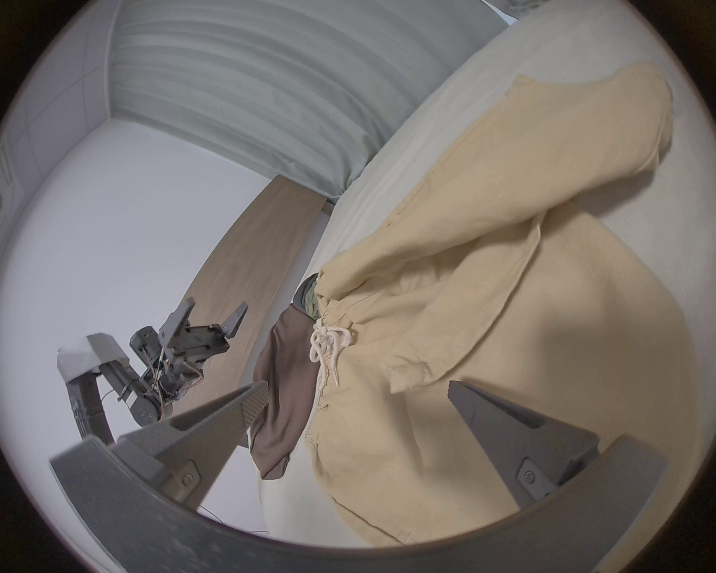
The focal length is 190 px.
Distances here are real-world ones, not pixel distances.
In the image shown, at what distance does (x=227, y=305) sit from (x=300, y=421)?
722mm

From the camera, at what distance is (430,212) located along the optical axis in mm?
113

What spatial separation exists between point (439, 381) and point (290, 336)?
357mm

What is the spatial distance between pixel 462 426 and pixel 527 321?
6.8 cm

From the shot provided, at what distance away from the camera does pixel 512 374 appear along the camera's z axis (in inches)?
3.06

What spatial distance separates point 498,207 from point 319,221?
48.38 inches

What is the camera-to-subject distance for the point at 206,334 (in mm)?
245

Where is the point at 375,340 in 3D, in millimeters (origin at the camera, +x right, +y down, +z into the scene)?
(19, 54, 194)

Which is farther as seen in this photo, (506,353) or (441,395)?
(441,395)

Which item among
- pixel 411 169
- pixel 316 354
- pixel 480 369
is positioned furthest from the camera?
pixel 411 169

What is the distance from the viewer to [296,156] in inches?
41.66

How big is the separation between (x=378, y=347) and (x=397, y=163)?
0.47m

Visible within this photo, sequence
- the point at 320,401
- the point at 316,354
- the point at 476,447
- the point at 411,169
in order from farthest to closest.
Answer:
the point at 411,169
the point at 316,354
the point at 320,401
the point at 476,447

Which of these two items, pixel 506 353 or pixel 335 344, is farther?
pixel 335 344

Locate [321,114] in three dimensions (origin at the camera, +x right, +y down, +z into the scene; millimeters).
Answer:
(-194, -924, 814)

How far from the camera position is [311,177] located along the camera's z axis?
1.17 m

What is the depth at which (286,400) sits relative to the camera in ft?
1.01

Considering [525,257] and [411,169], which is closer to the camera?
[525,257]

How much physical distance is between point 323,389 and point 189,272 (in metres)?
1.00

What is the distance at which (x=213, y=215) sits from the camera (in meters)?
0.93

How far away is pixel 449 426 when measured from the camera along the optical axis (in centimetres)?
9.1

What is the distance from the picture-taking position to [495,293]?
106 mm

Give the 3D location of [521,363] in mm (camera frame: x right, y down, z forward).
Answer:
(84, 39, 76)
